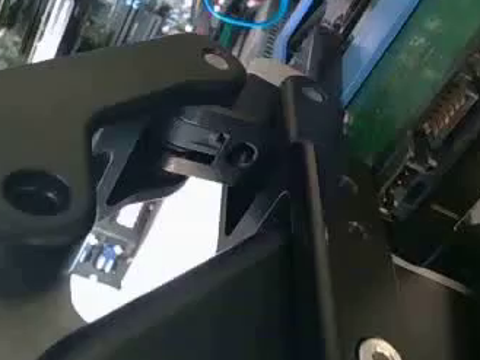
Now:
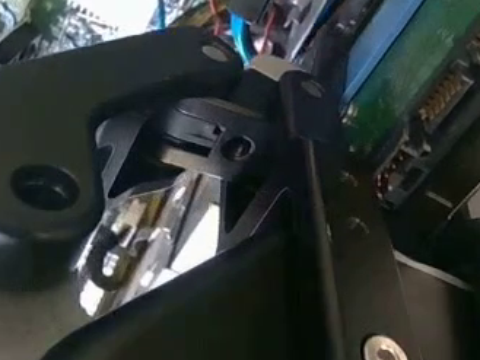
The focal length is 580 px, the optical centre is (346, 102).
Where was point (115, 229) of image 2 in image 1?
hidden
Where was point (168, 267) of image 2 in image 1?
hidden
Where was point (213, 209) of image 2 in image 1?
hidden
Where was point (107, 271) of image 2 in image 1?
hidden
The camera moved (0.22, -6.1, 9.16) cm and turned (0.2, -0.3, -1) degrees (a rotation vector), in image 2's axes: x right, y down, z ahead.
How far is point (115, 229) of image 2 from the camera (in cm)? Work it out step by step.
In image 1: hidden, so can't triangulate
Depth by eye ≈ 40.2 cm
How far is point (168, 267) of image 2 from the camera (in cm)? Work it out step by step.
In image 1: hidden, so can't triangulate
Depth by eye ≈ 24.6 cm
